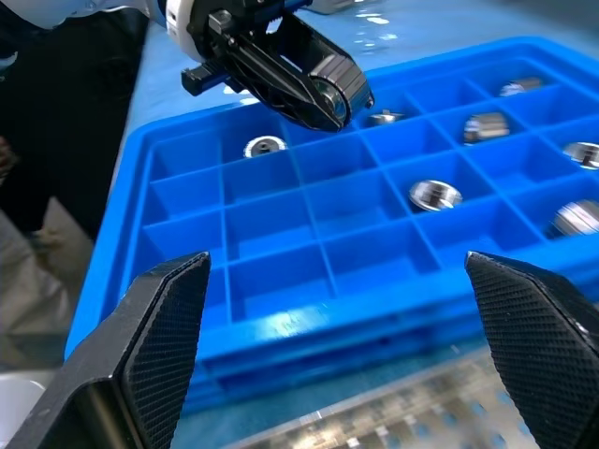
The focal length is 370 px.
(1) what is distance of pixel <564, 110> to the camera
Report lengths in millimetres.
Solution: The depth is 272mm.
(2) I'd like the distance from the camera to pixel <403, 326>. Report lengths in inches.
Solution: 6.3in or so.
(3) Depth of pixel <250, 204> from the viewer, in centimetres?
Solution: I'd estimate 23.4cm.
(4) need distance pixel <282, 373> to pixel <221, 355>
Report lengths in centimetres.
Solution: Around 3.9cm, point to point.
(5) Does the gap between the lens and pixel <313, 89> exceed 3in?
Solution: yep
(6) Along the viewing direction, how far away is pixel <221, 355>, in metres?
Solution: Around 0.145m.
